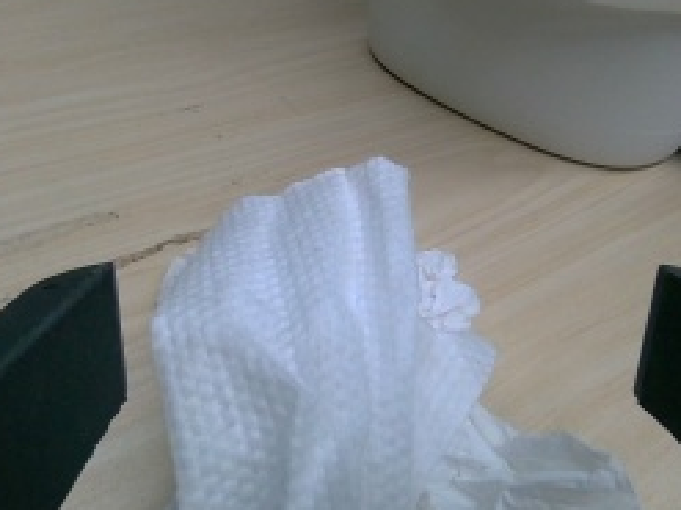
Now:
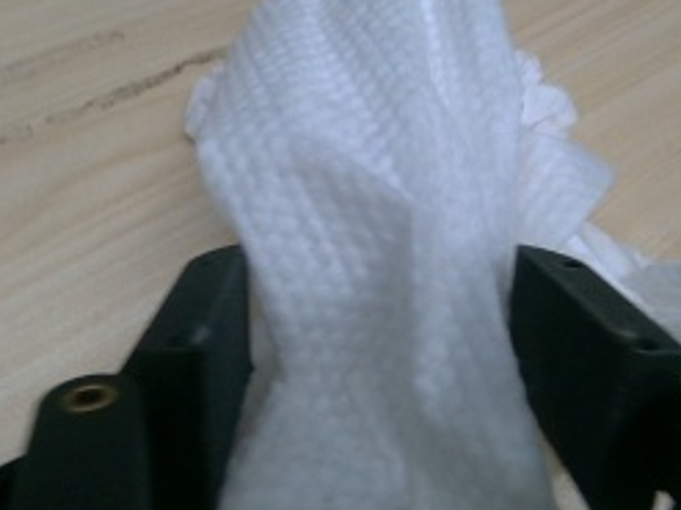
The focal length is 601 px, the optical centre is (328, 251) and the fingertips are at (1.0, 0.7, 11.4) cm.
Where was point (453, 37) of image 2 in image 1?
[373, 251]
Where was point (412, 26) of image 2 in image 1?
[332, 247]
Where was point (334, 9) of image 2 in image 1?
[283, 224]
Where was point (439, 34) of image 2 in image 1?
[364, 248]
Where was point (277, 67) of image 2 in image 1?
[225, 266]
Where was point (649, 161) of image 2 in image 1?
[540, 346]
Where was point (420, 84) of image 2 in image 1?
[326, 294]
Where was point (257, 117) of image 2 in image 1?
[200, 304]
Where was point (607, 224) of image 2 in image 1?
[498, 401]
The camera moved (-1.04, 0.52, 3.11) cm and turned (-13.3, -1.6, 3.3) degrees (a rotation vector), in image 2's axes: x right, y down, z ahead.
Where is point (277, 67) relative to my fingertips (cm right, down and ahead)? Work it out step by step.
In image 1: (225, 266)
Lens distortion: small
Without the rotation = (225, 266) rotated by (13.3, 1.6, -3.3) degrees = (237, 131)
Disparity in y = 131 - 67 = 64 px
Pixels from centre = 131 - 251 = -120 px
Depth = (focal length · move down - pixels from centre · move ahead) / disparity = (601 · 0.52 - (-120) · 3.11) / 64 = (312.52 - (-373.2)) / 64 = 685.72 / 64 = 10.7 cm
Right of the camera = (x - centre x) · depth / focal length = (277 - 328) · 10.7 / 601 = -0.9 cm
Down from the camera = (y - centre y) · depth / focal length = (67 - 251) · 10.7 / 601 = -3.3 cm
Offset = (right, down, depth) - fingertips = (-0.9, -3.3, 10.7) - (1.0, 0.7, 11.4) = (-1.9, -4.0, -0.7) cm
If I closed now, would that point be between the fingertips? no
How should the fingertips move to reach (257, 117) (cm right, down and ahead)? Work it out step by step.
In image 1: (200, 304)
Lens distortion: small
Without the rotation = (200, 304) rotated by (13.3, 1.6, -3.3) degrees = (216, 171)
Disparity in y = 171 - 117 = 54 px
Pixels from centre = 171 - 251 = -80 px
Depth = (focal length · move down - pixels from centre · move ahead) / disparity = (601 · 0.52 - (-80) · 3.11) / 54 = (312.52 - (-248.8)) / 54 = 561.32 / 54 = 10.4 cm
Right of the camera = (x - centre x) · depth / focal length = (257 - 328) · 10.4 / 601 = -1.2 cm
Down from the camera = (y - centre y) · depth / focal length = (117 - 251) · 10.4 / 601 = -2.3 cm
Offset = (right, down, depth) - fingertips = (-1.2, -2.3, 10.4) - (1.0, 0.7, 11.4) = (-2.2, -3.0, -1.0) cm
If I closed now, would that point be between the fingertips? no
